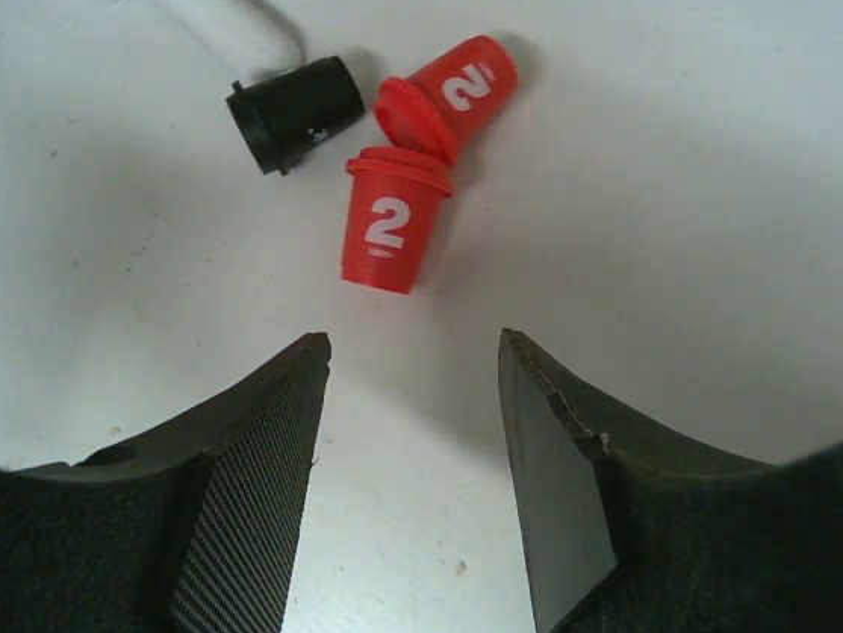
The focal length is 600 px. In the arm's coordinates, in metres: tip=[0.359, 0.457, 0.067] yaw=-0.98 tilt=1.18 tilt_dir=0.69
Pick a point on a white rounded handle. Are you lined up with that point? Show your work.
White rounded handle: pixel (242, 35)
Where the gripper would land if it went straight down: (433, 376)
Offset right in the image ≈ -0.068 m
Offset up in the image ≈ 0.131 m
Image right, in the arm's axes = (cos(yaw), sin(yaw)) = (cos(-0.98), sin(-0.98)) = (0.557, -0.830)
Image up, in the arm's axes = (-sin(yaw), cos(yaw)) = (0.830, 0.557)
Move = offset right × image right + offset up × image up = -0.068 × (0.557, -0.830) + 0.131 × (0.830, 0.557) = (0.071, 0.129) m
New position = tip + move = (0.359, 0.457) + (0.071, 0.129) = (0.430, 0.586) m
Distance to move = √(0.071² + 0.129²) = 0.147 m
Lined up (within 0.02 m)? 0.147 ≥ 0.02, so no
